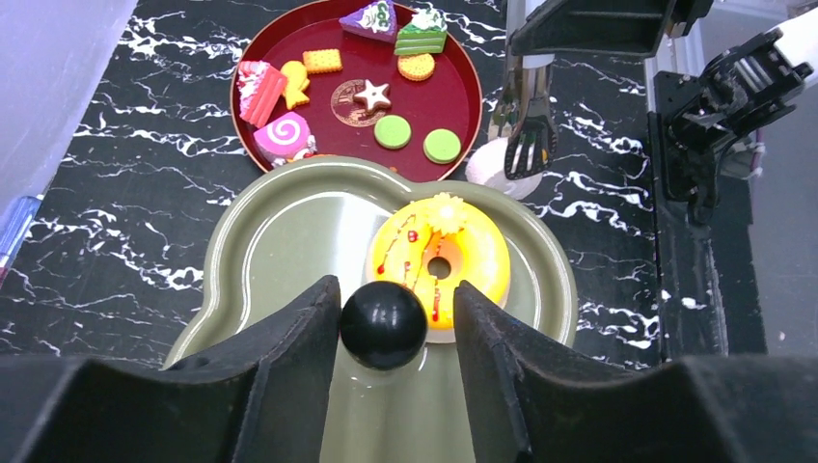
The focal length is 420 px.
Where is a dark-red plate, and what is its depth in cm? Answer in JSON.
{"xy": [438, 103], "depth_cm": 53.3}
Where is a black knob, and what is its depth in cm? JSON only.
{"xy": [384, 325], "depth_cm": 12.5}
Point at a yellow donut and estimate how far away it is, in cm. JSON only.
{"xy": [438, 233], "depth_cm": 19.1}
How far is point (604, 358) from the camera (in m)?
0.449
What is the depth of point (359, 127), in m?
0.512
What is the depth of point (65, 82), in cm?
47.0
